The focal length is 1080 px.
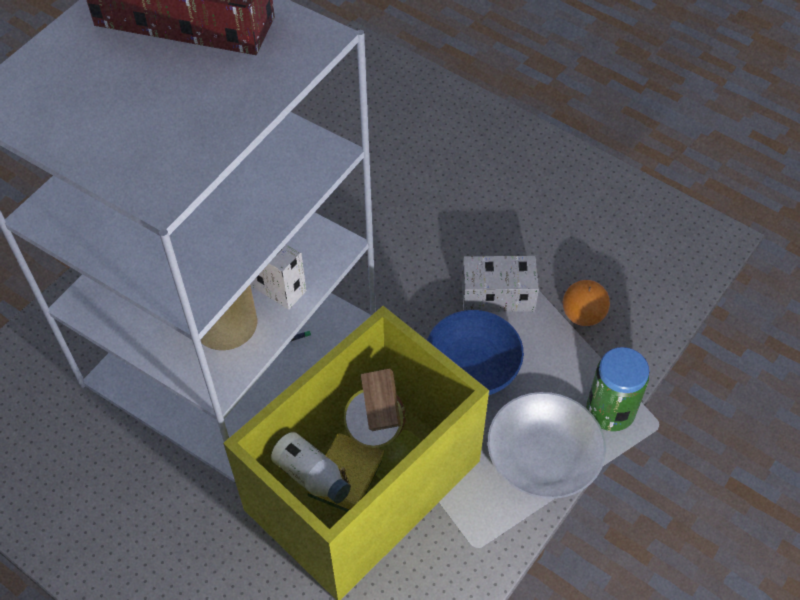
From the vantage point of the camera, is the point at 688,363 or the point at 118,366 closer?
the point at 118,366

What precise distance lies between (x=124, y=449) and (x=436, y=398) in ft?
1.61

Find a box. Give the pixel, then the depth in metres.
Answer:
(499, 283), 1.743 metres

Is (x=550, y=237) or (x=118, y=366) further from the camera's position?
(x=550, y=237)

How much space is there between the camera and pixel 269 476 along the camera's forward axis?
54.54 inches

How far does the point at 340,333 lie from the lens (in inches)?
69.17

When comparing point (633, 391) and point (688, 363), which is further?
point (688, 363)

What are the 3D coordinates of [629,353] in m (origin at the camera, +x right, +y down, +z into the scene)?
(0.338, 0.079, 1.587)

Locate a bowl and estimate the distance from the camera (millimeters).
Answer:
(480, 346), 1746 millimeters

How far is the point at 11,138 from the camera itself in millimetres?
1179

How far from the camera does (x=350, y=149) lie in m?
1.44

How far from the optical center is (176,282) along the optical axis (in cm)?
117.1

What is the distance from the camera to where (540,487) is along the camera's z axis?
1.60 metres

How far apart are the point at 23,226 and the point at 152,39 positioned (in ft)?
0.99

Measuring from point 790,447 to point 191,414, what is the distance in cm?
154.6

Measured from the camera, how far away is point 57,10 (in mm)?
3440

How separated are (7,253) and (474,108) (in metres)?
1.48

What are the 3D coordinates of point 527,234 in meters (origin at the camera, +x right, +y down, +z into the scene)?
(0.223, -0.114, 1.884)

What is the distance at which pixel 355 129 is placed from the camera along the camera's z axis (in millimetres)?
2025
